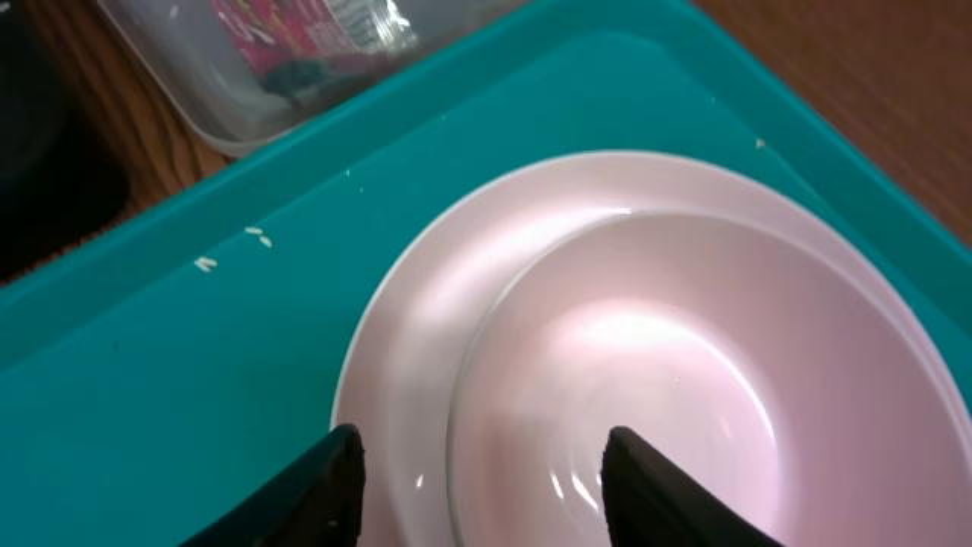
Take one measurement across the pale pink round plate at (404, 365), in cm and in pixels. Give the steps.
Physical span ≈ 18.0 cm
Edge pixels: (350, 349), (934, 349)
Span in the image = 934 − 350 = 584 px
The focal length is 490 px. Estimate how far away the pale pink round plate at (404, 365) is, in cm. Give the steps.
Distance from the camera = focal length × physical span / span in the image = 490 × 18.0 / 584 = 15.1 cm
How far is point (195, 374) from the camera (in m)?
0.155
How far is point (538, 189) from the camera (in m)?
0.164
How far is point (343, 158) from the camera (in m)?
0.182
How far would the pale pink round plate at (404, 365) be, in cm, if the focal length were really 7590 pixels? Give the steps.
Distance from the camera = focal length × physical span / span in the image = 7590 × 18.0 / 584 = 233.9 cm
